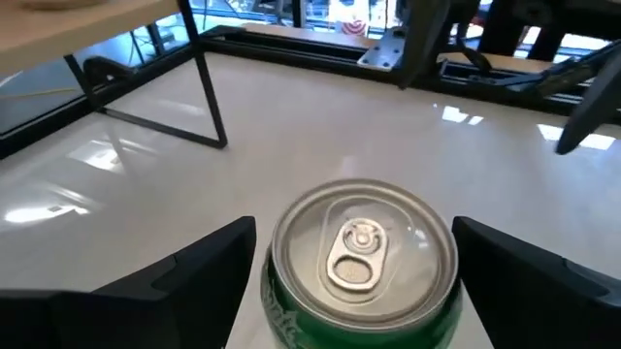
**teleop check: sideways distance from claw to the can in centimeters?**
0.2 cm to the right.

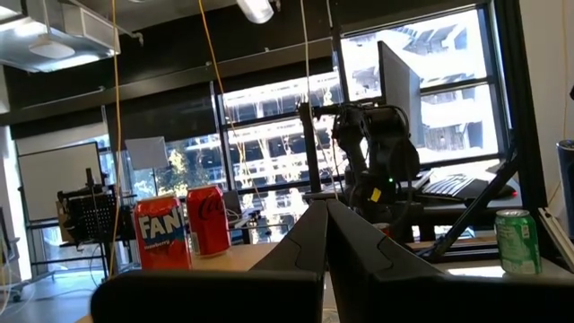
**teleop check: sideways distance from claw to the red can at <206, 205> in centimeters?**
15.6 cm to the left.

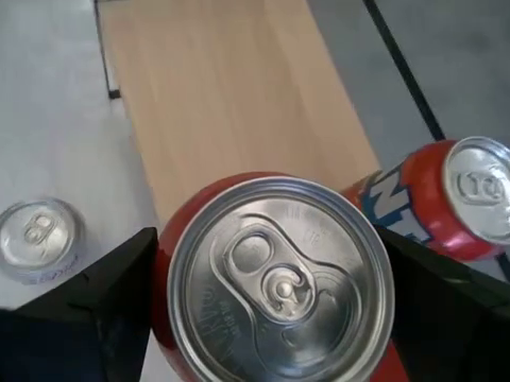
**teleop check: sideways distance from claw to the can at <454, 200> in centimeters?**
9.6 cm to the right.

